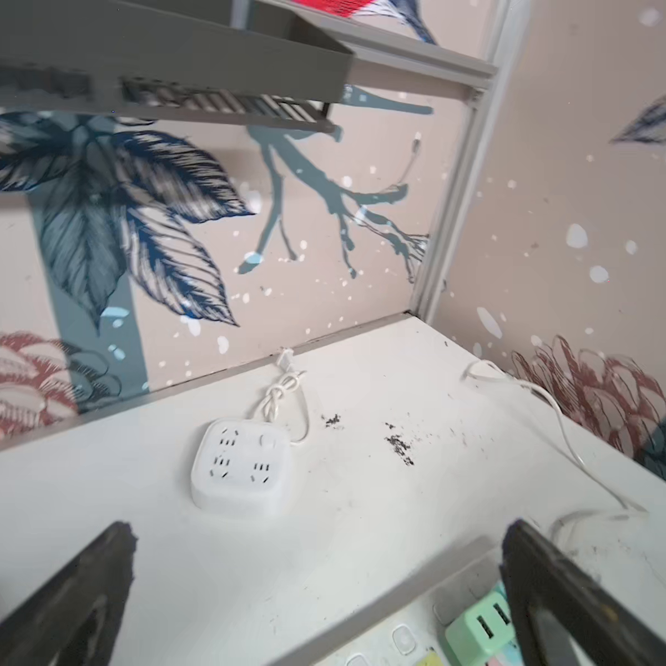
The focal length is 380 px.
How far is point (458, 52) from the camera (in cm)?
58.4
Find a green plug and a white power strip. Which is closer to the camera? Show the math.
Green plug: pixel (478, 634), depth ≈ 25.5 cm
White power strip: pixel (241, 470), depth ≈ 38.8 cm
Comparison: 25.5 < 38.8
Closer: green plug
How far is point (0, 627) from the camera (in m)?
0.064
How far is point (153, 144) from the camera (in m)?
0.411
